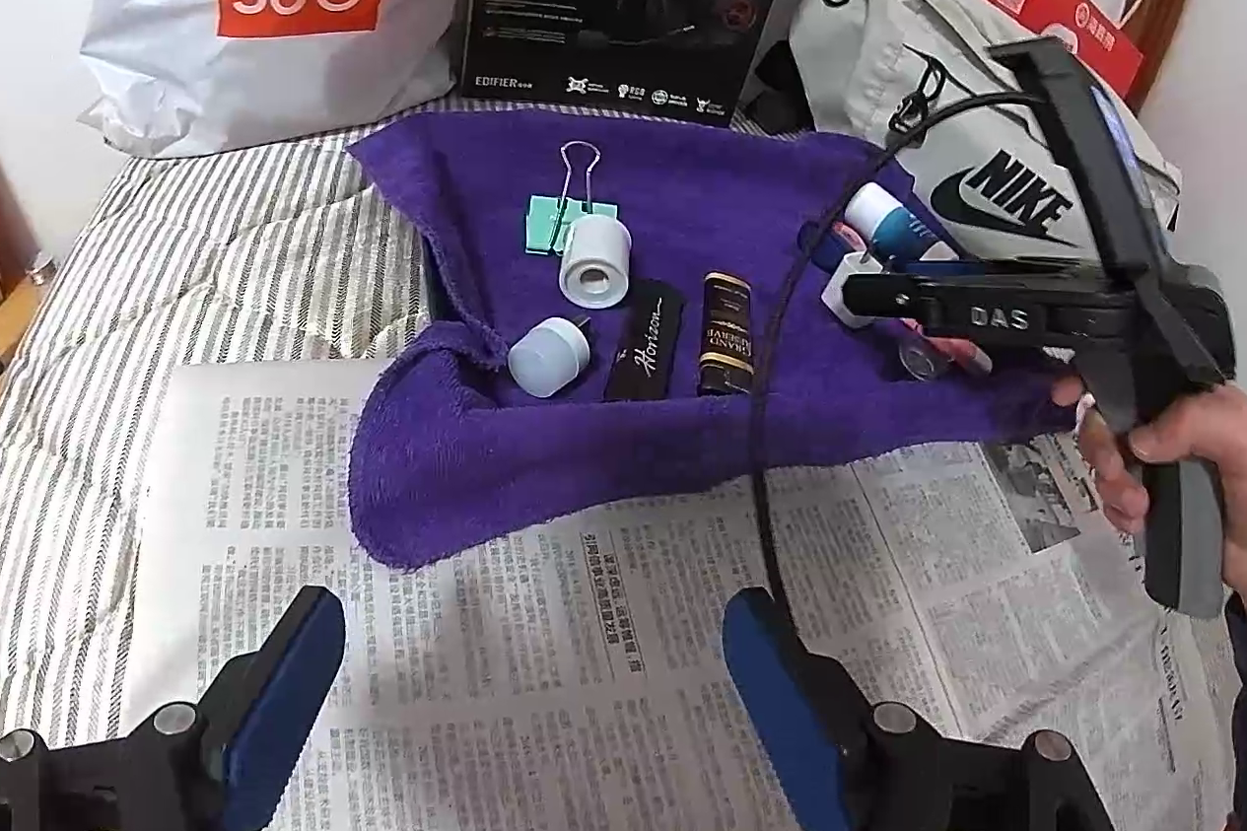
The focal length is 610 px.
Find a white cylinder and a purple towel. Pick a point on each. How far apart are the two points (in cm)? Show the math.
White cylinder: at (594, 265), depth ≈ 23.8 cm
Purple towel: at (457, 460), depth ≈ 17.1 cm
Gap in the image plane ≈ 8.9 cm
Depth gap = 23.8 − 17.1 = 6.7 cm
Distance = √(gap in the image plane² + depth gap²) = √(8.9² + 6.7²) = 11.1 cm
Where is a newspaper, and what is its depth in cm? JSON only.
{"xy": [534, 817], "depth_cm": 13.9}
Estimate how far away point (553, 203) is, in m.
0.265
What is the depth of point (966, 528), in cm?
21.9
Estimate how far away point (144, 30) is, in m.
0.228
